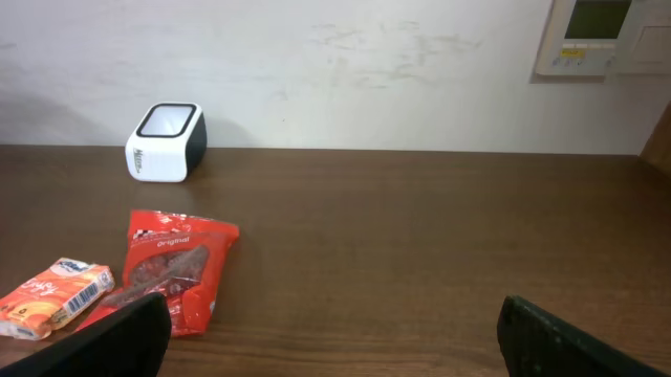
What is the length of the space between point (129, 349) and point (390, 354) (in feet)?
0.771

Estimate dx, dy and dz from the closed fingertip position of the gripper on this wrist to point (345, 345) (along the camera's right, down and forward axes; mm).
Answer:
(11, 94, 183)

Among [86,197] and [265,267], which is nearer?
[265,267]

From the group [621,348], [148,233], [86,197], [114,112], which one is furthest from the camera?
[114,112]

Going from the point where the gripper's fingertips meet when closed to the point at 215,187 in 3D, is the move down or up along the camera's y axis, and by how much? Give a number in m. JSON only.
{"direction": "up", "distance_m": 0.034}

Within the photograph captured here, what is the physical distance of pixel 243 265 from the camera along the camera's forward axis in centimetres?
35.8

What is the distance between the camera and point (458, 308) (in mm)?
312

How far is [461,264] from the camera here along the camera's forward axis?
1.196 feet

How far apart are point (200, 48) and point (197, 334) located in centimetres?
45.6

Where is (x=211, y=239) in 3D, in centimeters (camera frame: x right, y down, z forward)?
(-12.2, 5.2, 34.1)

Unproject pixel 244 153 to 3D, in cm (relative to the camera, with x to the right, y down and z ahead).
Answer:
(-15.8, -6.1, 61.3)

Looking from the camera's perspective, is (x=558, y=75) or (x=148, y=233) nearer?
(x=148, y=233)

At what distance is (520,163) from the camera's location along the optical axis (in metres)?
0.594

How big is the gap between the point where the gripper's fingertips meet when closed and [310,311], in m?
0.227

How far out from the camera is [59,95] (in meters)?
0.599

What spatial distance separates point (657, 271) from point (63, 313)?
0.570 metres

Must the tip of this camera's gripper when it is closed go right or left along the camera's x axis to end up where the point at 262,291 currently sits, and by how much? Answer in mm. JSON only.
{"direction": "left", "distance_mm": 67}

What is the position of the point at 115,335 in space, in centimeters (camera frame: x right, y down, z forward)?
(-4.7, 3.2, 7.3)

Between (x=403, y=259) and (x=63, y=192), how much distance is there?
483mm

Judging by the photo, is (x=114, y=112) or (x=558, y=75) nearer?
(x=558, y=75)

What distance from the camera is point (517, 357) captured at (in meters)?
0.086

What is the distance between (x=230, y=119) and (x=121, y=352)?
1.902 feet

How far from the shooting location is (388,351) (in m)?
0.273

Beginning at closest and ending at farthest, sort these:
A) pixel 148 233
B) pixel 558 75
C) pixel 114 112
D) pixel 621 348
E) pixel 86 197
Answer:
pixel 621 348 < pixel 148 233 < pixel 86 197 < pixel 558 75 < pixel 114 112

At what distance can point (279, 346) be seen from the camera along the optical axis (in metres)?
0.276

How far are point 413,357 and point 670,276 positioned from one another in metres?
0.303

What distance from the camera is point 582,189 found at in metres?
0.517
